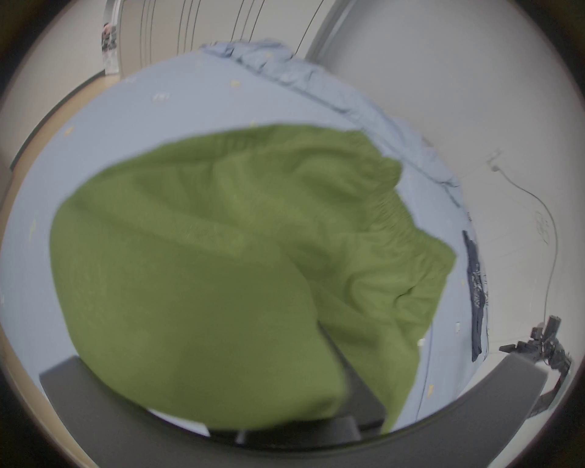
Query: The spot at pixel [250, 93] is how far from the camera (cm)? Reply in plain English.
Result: Depth: 30.1 cm.
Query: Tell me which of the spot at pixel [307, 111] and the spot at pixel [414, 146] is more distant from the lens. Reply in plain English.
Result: The spot at pixel [414, 146] is deeper.
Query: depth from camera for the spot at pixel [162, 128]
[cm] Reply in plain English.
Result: About 18.1 cm from the camera.
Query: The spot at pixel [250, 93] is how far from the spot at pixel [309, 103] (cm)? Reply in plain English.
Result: My estimate is 17.5 cm.
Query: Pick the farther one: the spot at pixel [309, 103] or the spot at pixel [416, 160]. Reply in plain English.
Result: The spot at pixel [416, 160] sits farther back.
